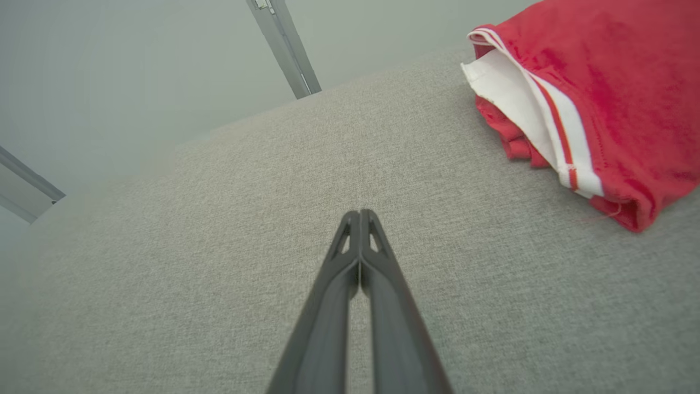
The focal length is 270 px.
- How far is pixel (98, 62) beyond pixel (220, 252) as seen from the camera (cm)? No need to be exact.
- 42cm
- What distance separates pixel (157, 58) from the camera (cm)? No need to be exact.
- 64cm
- How much more depth does pixel (426, 255) have than pixel (556, 339) (cm)? No need to be exact.
- 4cm
- How far are pixel (385, 92) and pixel (556, 339) from each other (cm)? No need to be exact.
- 28cm
- How far off is pixel (98, 62) from pixel (426, 255) (cm)? No need to be exact.
- 90cm
- Estimate the distance from the camera to pixel (385, 92). (Unit: cm) No need to be exact.
- 31cm
